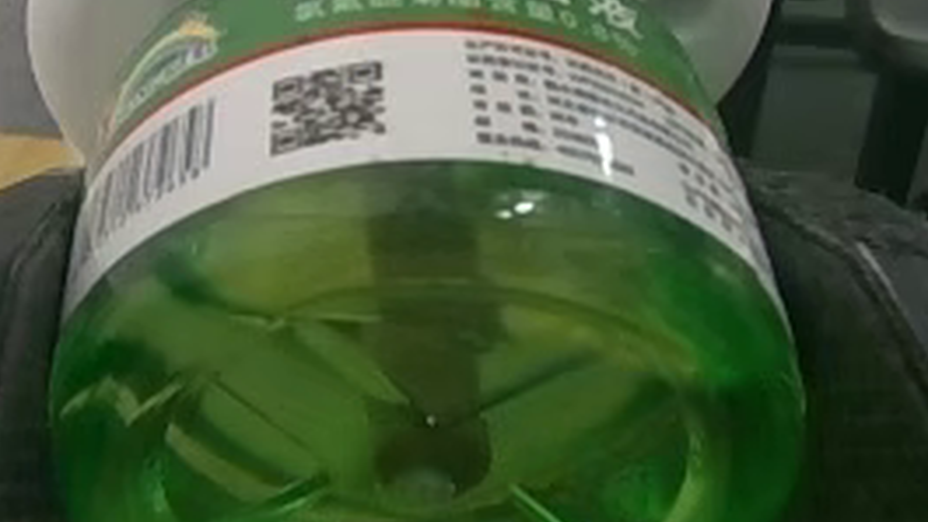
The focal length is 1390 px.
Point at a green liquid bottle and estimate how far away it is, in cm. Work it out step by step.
Position in the image: (428, 380)
Endpoints: (68, 294), (775, 294)
Apparent size = 775 - 68 = 707 px
True size ≈ 3.7 cm
Depth = focal length · true size / apparent size = 1390 · 3.7 / 707 = 7.3 cm
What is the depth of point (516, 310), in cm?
6.9
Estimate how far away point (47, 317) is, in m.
0.078
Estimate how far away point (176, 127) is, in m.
0.076
